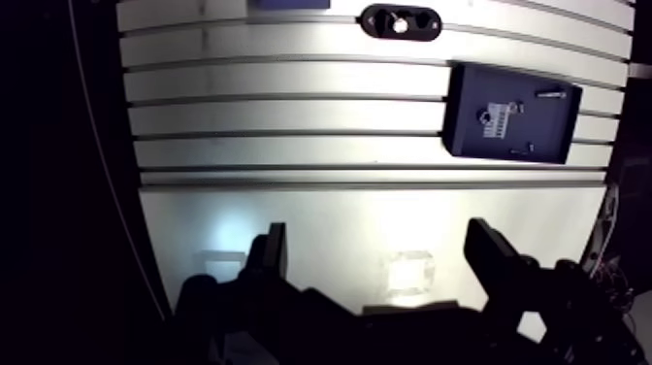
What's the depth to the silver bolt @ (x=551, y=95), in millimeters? It's roughly 448 mm from the lens.
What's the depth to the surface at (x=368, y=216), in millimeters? It's roughly 542 mm from the lens.
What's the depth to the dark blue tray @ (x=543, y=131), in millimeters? It's roughly 486 mm from the lens.
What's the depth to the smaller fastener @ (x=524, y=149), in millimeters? It's roughly 499 mm from the lens.
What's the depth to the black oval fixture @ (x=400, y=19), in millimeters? It's roughly 382 mm from the lens.
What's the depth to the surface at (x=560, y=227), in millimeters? It's roughly 559 mm from the lens.
